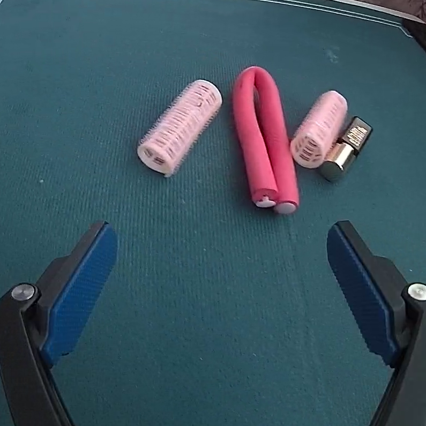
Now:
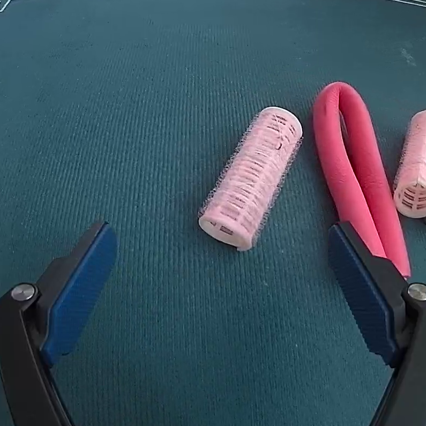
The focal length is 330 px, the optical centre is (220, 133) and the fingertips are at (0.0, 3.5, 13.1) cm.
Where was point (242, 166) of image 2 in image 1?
[170, 114]
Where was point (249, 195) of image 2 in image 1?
[174, 133]
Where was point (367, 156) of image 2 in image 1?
[272, 119]
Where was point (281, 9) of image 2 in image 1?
[229, 16]
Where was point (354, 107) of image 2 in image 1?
[266, 84]
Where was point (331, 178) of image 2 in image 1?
[241, 132]
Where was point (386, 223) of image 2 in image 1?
[280, 167]
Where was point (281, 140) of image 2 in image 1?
[201, 100]
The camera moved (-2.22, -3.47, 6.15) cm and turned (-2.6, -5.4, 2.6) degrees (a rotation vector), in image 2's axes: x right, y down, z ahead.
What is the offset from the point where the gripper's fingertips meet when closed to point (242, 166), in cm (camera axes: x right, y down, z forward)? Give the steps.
Match in image 1: (170, 114)
Lens distortion: small
Without the rotation = (170, 114) rotated by (2.6, 5.4, -2.6) degrees = (200, 101)
Disparity in y = 101 - 166 = -65 px
Pixels from centre = 101 - 133 = -32 px
Depth = (focal length × move down - pixels from centre × move ahead) / disparity = (330 × (-3.47) - (-32) × 6.15) / (-65) = (-1145.1 - (-196.8)) / (-65) = -948.3 / (-65) = 14.6 cm
Right of the camera = (x - centre x) × depth / focal length = (242 - 220) × 14.6 / 330 = 1.0 cm
Down from the camera = (y - centre y) × depth / focal length = (166 - 133) × 14.6 / 330 = 1.5 cm
From the fingertips = (right, down, depth) - fingertips = (1.0, 1.5, 14.6) - (0.0, 3.5, 13.1) = (1.0, -2.0, 1.5) cm
Is that point where the fingertips would close? no
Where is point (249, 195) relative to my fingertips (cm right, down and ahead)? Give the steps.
Match in image 1: (174, 133)
Lens distortion: small
Without the rotation = (174, 133) rotated by (2.6, 5.4, -2.6) degrees = (205, 119)
Disparity in y = 119 - 195 = -76 px
Pixels from centre = 119 - 133 = -14 px
Depth = (focal length × move down - pixels from centre × move ahead) / disparity = (330 × (-3.47) - (-14) × 6.15) / (-76) = (-1145.1 - (-86.1)) / (-76) = -1059 / (-76) = 13.9 cm
Right of the camera = (x - centre x) × depth / focal length = (249 - 220) × 13.9 / 330 = 1.2 cm
Down from the camera = (y - centre y) × depth / focal length = (195 - 133) × 13.9 / 330 = 2.6 cm
From the fingertips = (right, down, depth) - fingertips = (1.2, 2.6, 13.9) - (0.0, 3.5, 13.1) = (1.2, -0.9, 0.8) cm
Is that point where the fingertips would close? maybe
